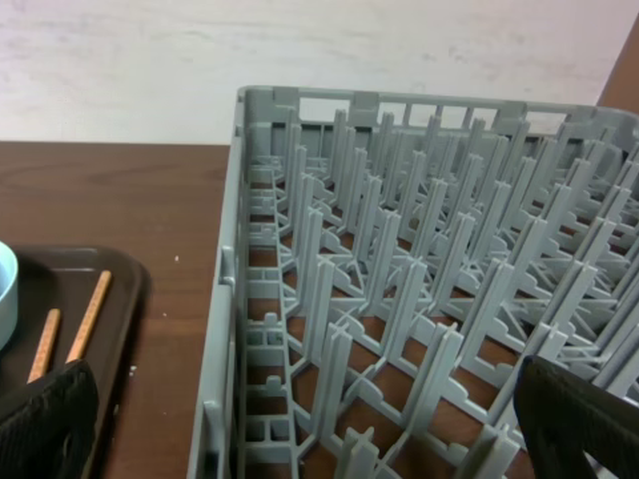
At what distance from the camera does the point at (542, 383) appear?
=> About 87 mm.
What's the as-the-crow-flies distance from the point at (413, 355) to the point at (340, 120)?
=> About 279 mm.
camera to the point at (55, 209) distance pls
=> About 417 mm.
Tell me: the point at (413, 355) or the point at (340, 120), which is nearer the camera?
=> The point at (413, 355).
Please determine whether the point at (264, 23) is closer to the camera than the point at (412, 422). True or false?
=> False.
